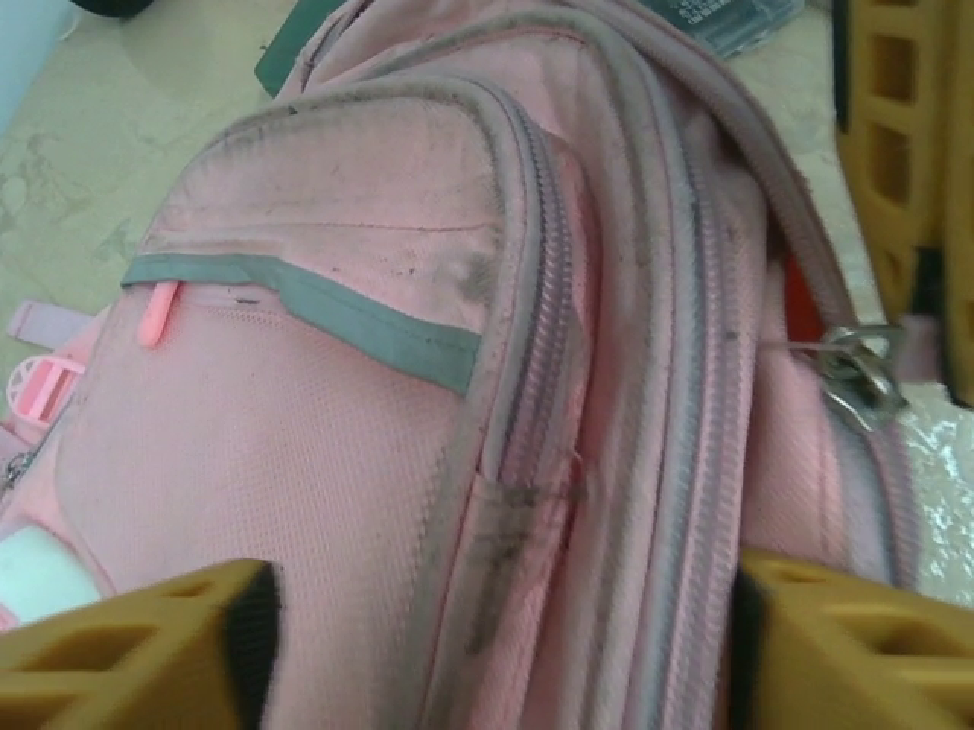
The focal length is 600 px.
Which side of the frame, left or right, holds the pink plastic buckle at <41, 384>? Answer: Left
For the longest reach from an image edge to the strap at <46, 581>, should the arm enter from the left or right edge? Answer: Right
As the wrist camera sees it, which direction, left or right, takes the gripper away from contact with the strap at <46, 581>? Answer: Right
